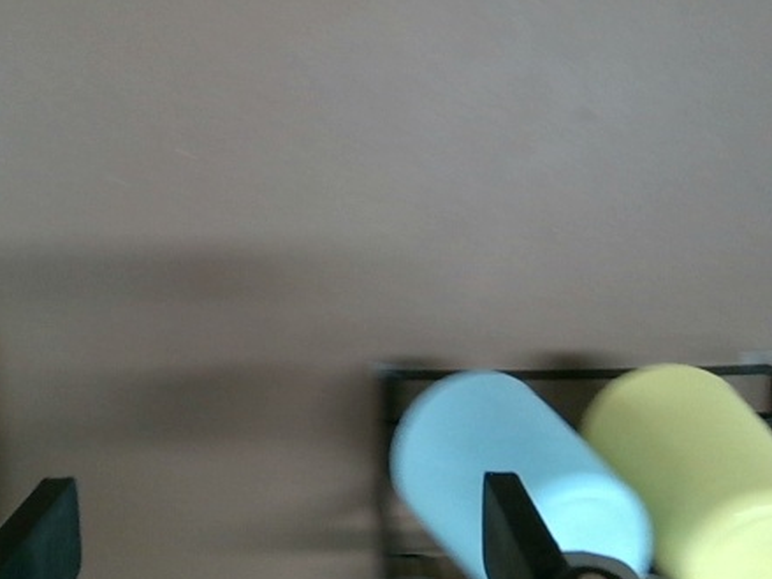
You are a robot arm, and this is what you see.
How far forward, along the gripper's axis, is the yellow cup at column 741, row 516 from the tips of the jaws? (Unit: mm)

Approximately 60 mm.

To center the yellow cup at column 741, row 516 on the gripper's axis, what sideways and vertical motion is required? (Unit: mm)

Move 149 mm right and 40 mm down.

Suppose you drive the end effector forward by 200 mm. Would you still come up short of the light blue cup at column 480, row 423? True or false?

false

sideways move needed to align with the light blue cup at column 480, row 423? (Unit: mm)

Roughly 73 mm right for the light blue cup at column 480, row 423.

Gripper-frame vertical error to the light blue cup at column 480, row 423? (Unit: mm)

The up/down offset of the light blue cup at column 480, row 423 from the tool axis, in the gripper's own frame, is 26 mm down.

